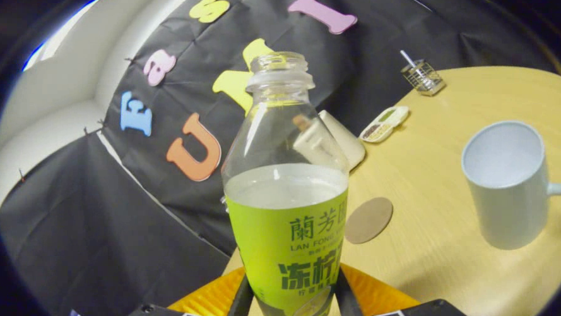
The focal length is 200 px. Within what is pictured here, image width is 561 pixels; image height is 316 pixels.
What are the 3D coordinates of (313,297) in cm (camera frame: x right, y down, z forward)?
(1.8, 8.9, 8.7)

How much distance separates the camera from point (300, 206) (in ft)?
0.249

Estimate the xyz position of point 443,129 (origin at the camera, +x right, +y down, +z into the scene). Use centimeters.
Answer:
(32.7, -8.3, 31.2)

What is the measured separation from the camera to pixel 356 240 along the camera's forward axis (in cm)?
27.9

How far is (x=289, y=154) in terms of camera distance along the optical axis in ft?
0.274

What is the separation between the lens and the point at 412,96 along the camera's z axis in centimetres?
59.9

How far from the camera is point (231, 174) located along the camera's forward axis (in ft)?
0.288

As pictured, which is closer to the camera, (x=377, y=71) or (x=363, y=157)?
(x=363, y=157)

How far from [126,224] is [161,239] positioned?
0.228 meters

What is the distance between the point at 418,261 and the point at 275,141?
21.5cm

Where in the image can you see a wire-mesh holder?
[423,76]

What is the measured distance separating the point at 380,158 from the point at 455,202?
283 millimetres

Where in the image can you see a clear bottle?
(286, 218)

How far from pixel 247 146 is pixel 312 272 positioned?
0.074 metres

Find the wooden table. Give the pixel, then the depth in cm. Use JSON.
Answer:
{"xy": [442, 256], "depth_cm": 13.5}

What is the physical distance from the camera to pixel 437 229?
0.559ft

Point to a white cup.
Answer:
(507, 184)

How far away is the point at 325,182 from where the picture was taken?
81mm

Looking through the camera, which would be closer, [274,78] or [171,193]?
[274,78]

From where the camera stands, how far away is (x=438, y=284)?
0.353 ft

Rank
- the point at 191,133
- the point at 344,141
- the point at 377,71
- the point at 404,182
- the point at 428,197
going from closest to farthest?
the point at 428,197, the point at 404,182, the point at 344,141, the point at 377,71, the point at 191,133

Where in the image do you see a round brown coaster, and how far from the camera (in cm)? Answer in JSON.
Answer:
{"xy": [368, 220], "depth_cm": 30.1}
